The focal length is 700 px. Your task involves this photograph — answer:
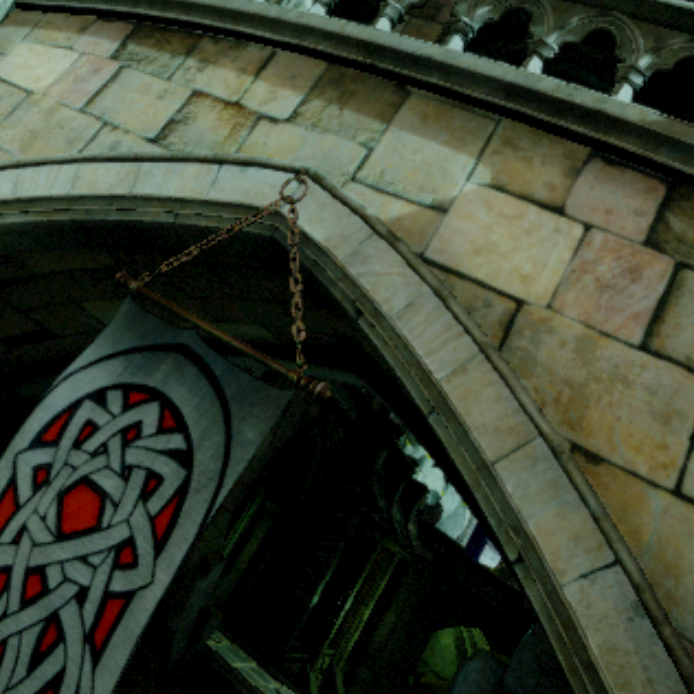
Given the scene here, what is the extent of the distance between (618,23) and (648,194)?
67.8 inches

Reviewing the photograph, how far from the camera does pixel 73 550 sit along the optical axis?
440 centimetres

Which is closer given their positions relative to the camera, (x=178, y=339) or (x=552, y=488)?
(x=552, y=488)

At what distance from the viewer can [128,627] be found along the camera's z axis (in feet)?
13.7

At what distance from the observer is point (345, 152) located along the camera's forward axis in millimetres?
5112

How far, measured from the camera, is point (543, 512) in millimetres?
3896

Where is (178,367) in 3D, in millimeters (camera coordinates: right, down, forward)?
(-1135, 103, 4725)

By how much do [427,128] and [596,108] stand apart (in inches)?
45.5

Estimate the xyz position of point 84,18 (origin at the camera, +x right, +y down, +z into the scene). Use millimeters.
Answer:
(-2654, -3308, 6427)

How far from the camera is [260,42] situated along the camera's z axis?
225 inches

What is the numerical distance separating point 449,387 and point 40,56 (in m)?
5.22

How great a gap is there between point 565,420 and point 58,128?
4.81 metres

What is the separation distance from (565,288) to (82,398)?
323 cm

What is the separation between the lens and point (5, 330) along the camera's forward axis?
7.89m

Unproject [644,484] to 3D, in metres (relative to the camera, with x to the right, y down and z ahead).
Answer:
(1.51, 0.65, 3.95)

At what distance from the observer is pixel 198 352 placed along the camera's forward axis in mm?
4731

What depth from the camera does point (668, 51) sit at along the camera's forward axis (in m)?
5.06

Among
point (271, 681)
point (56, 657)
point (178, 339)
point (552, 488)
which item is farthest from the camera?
point (271, 681)

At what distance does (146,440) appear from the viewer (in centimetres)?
451

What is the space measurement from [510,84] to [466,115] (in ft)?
1.24

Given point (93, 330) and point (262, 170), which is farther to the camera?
point (93, 330)

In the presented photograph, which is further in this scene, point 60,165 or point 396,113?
point 60,165

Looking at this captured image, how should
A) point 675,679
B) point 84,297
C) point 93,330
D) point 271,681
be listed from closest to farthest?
point 675,679 < point 84,297 < point 93,330 < point 271,681
